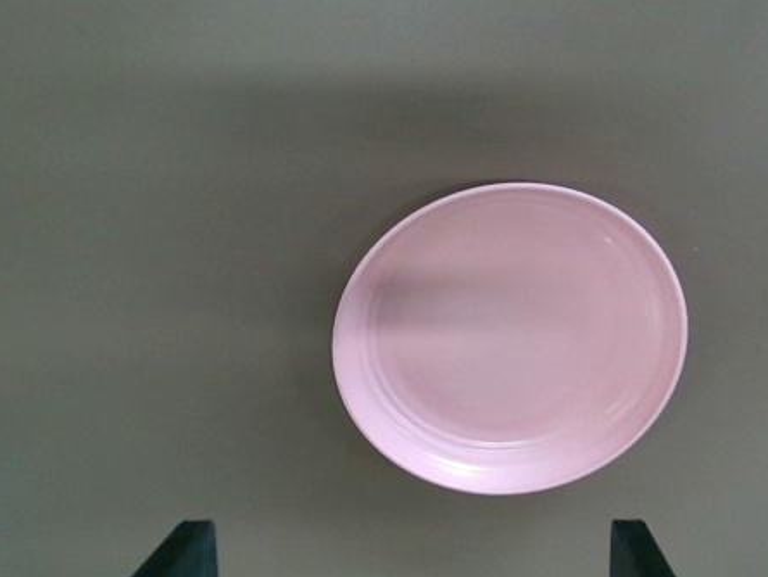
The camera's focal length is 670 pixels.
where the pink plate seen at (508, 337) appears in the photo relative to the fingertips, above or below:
above
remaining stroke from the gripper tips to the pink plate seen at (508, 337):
0.233 m
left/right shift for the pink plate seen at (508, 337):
0.040 m to the right
